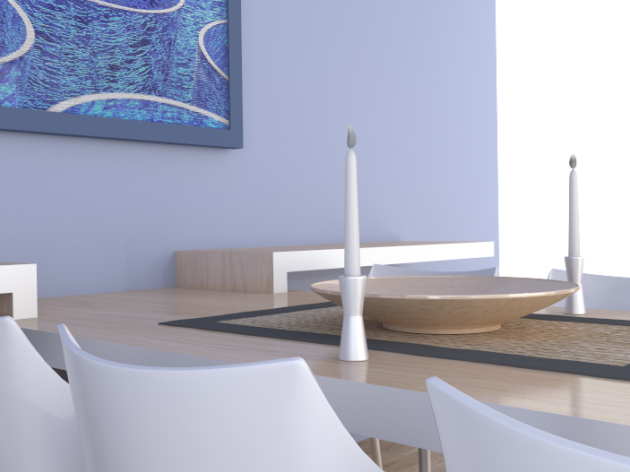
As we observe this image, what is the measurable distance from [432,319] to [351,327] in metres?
0.24

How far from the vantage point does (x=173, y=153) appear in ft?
8.67

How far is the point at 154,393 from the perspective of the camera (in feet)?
2.66

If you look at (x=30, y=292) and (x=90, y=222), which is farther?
(x=90, y=222)

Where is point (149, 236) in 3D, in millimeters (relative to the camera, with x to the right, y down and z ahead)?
(-541, 3, 2567)

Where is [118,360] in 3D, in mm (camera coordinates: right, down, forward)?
(-339, 215, 1358)

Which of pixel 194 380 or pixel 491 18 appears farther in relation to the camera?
pixel 491 18

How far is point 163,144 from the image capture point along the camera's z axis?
8.57 ft

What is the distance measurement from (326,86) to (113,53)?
42.4 inches

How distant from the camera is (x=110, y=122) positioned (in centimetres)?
237

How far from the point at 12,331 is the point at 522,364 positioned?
0.72m

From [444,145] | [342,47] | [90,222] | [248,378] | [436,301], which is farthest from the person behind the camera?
[444,145]

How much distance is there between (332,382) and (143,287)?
1619 millimetres

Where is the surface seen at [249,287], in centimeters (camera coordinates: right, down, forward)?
(-20, 16, 241)

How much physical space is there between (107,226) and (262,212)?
0.68 meters

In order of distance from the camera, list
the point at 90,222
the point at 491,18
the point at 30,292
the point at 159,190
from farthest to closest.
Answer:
the point at 491,18 → the point at 159,190 → the point at 90,222 → the point at 30,292

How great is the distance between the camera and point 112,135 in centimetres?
238

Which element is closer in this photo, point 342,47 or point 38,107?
point 38,107

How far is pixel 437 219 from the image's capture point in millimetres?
3842

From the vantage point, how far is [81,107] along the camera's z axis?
2.30 metres

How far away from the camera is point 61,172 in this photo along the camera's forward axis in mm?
2326

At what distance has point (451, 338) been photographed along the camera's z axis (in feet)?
4.49

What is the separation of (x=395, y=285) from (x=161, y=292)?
3.13 feet
